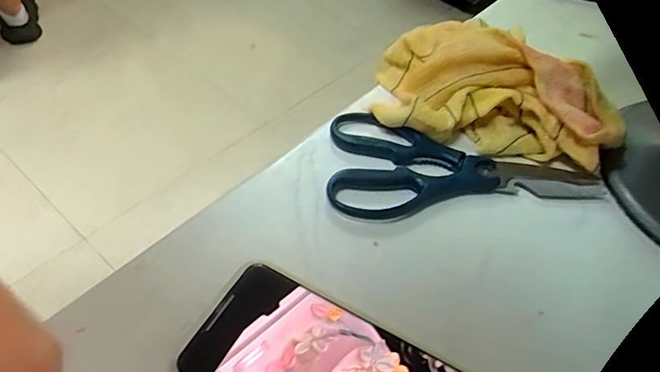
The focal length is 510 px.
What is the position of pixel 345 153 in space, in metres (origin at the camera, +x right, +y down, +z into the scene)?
(0.011, -0.023, 0.352)

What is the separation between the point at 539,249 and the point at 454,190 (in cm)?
6.5

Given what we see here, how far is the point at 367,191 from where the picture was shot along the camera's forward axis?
0.326m

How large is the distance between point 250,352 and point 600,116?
11.05 inches

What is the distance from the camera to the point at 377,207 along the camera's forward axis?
31.6cm

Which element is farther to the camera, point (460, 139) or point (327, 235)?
point (460, 139)

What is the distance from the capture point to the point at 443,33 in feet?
1.234

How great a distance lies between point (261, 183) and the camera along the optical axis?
32.2cm

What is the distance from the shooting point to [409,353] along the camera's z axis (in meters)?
0.258

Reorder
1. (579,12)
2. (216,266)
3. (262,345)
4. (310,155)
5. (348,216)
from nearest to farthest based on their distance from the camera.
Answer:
(262,345), (216,266), (348,216), (310,155), (579,12)

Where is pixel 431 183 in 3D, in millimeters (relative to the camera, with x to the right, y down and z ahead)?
(67, -2, 334)

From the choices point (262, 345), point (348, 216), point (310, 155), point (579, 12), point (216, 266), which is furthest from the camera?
point (579, 12)

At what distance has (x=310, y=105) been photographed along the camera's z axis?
1.551m

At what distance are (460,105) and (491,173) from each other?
5.3cm

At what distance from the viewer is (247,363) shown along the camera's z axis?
0.245 metres

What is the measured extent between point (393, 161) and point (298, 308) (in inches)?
5.15

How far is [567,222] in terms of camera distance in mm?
337

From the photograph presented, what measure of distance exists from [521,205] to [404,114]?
100 millimetres

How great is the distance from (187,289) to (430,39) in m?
0.248

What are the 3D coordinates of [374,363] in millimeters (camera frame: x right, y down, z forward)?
(22, 88, 252)

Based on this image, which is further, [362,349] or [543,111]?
[543,111]

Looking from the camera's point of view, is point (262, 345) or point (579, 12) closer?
point (262, 345)

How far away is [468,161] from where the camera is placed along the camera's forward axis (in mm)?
349
